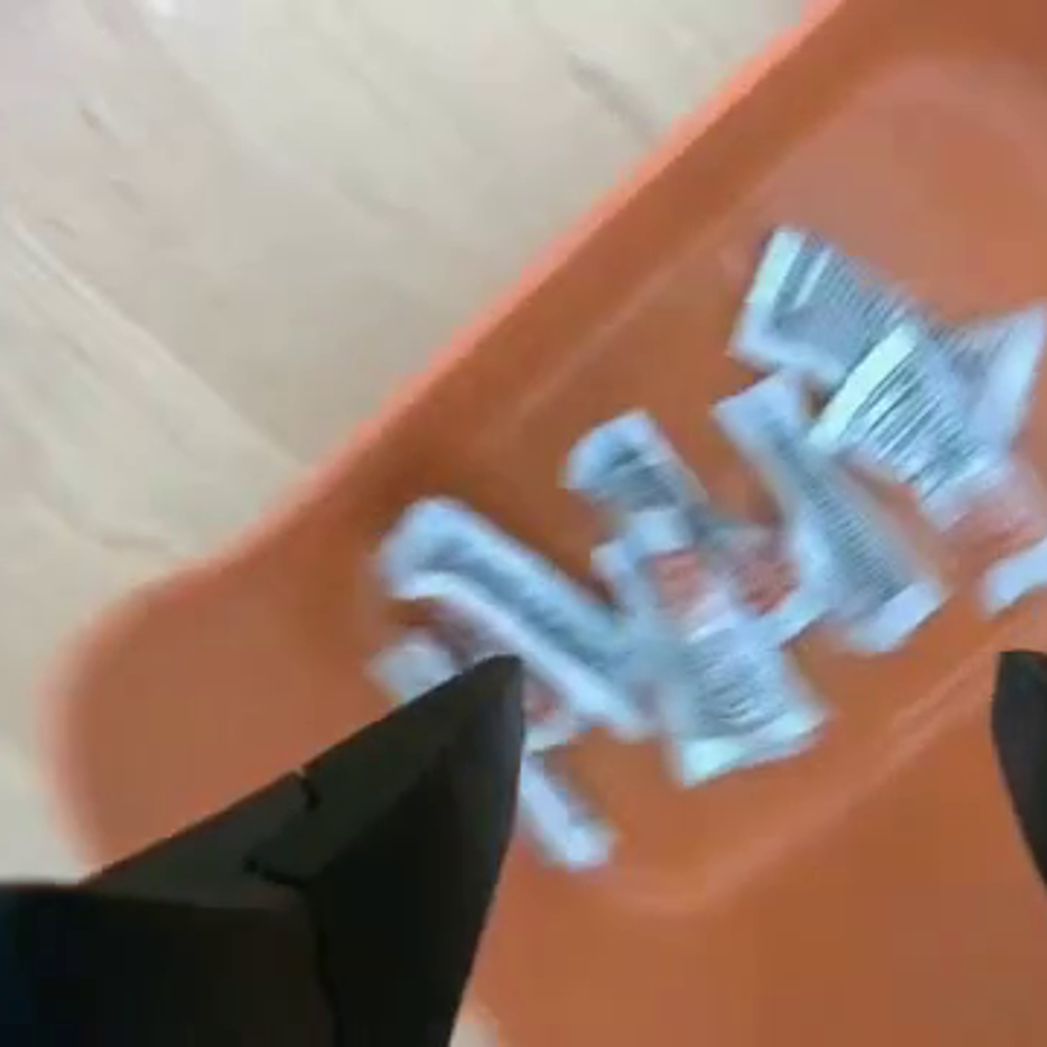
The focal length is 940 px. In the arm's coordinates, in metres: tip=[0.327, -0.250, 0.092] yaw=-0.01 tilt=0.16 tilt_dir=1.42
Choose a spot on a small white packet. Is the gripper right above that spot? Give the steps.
Small white packet: at (740, 713)
Where the gripper would land: (707, 536)
Error right in the image ≈ 0.008 m
Error up in the image ≈ -0.039 m
Image right, in the arm's axes = (cos(yaw), sin(yaw)) = (cos(-0.01), sin(-0.01)) = (1.000, -0.010)
Image up, in the arm's axes = (-sin(yaw), cos(yaw)) = (0.010, 1.000)
Move = error right * image right + error up * image up = 0.008 * (1.000, -0.010) + (-0.039) * (0.010, 1.000) = (0.008, -0.039) m
Goal = tip + move = (0.327, -0.250) + (0.008, -0.039) = (0.335, -0.289) m
Length of the move = sqrt(0.008^2 + (-0.039)^2) = 0.040 m
Lined up (within 0.02 m)? 0.040 >= 0.02, so no
